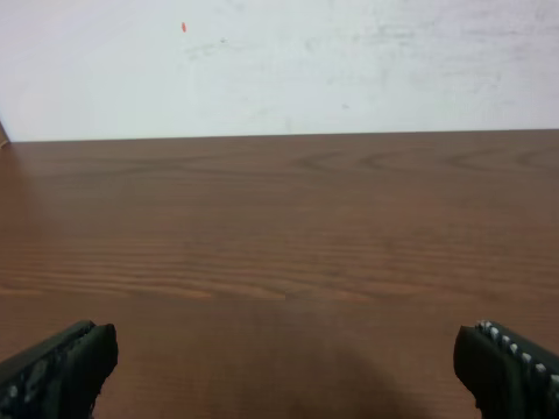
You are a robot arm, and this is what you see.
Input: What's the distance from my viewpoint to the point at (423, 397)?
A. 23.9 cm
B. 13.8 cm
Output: A
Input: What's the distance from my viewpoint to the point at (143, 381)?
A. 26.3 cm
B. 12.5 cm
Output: A
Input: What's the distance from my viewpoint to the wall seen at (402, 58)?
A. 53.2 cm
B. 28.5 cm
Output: A
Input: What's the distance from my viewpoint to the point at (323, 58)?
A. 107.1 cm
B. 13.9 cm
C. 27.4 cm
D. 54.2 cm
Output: D
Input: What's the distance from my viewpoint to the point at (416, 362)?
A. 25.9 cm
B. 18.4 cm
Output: A
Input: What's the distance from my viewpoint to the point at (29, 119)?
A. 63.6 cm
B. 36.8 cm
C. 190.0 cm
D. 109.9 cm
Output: A
